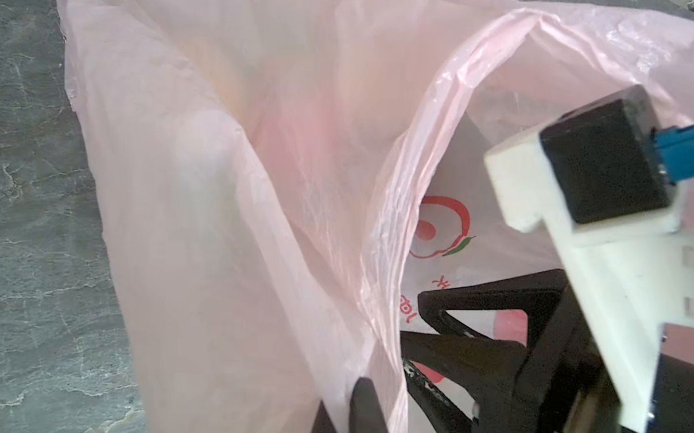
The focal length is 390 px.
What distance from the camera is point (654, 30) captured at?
0.142 m

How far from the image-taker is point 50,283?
0.813 feet

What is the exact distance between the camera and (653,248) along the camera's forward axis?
0.119 metres

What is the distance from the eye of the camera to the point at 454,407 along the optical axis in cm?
17.6

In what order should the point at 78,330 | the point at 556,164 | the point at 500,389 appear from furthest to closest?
1. the point at 78,330
2. the point at 500,389
3. the point at 556,164

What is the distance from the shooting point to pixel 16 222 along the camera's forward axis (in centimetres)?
24.5

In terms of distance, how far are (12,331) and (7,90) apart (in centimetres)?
14.6

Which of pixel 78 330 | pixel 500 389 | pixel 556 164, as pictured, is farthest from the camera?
pixel 78 330

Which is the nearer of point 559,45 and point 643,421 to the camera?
point 643,421

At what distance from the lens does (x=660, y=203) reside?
10.2 centimetres

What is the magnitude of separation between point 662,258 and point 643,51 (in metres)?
0.075

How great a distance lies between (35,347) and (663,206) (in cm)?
31.5

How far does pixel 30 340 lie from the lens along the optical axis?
240mm

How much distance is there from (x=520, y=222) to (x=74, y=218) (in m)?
0.271

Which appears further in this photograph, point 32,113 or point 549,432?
point 32,113

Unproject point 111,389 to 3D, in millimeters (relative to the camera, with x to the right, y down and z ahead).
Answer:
(-148, 101, 252)

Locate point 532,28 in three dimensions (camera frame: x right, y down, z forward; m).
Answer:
(0.069, -0.066, 0.138)

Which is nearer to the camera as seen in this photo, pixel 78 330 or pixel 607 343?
pixel 607 343

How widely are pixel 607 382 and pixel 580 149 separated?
0.072 m

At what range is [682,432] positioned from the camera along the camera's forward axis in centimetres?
12.0

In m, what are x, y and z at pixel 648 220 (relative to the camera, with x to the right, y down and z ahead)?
(0.082, 0.001, 0.104)

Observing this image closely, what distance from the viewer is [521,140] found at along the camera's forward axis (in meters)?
0.118
